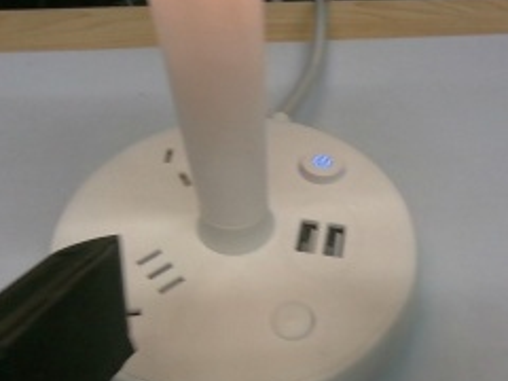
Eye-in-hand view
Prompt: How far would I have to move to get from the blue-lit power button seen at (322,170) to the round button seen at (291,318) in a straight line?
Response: 56 millimetres.

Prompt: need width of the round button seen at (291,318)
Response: 11 millimetres.

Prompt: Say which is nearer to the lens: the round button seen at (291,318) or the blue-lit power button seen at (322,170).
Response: The round button.

